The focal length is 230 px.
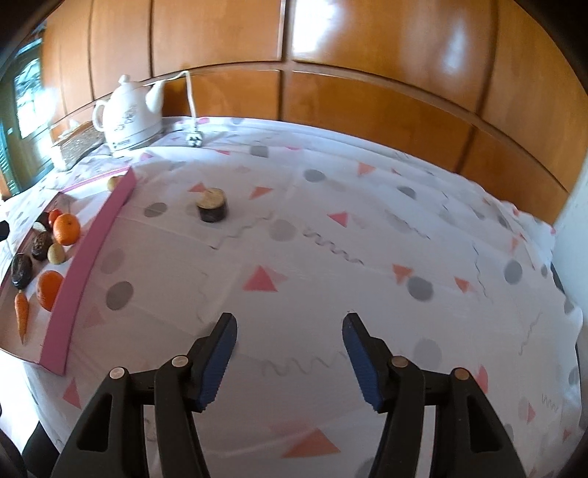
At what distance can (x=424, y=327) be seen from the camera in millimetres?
162

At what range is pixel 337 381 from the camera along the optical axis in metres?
0.133

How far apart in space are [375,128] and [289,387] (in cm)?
43.1

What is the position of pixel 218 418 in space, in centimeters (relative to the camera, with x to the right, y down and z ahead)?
(-4.3, 10.0, 10.8)

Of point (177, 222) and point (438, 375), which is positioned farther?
point (177, 222)

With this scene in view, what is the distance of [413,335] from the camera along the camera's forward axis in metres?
0.158

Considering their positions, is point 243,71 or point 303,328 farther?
point 243,71

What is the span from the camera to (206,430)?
101 mm

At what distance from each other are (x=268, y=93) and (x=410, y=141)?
11.58 inches

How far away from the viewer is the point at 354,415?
115 millimetres

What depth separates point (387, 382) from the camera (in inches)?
2.52

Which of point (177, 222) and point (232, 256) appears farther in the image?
point (177, 222)

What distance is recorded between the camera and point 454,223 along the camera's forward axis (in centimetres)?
25.5

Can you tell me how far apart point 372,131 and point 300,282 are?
348mm

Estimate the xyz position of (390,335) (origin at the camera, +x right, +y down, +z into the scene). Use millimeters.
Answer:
(81, 63, 158)

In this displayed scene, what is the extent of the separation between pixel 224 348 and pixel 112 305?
0.136 metres

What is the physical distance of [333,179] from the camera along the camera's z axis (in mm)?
297

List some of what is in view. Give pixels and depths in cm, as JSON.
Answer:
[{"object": "stub", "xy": [212, 206], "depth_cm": 21.4}, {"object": "tabletop", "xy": [367, 235], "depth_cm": 23.4}]
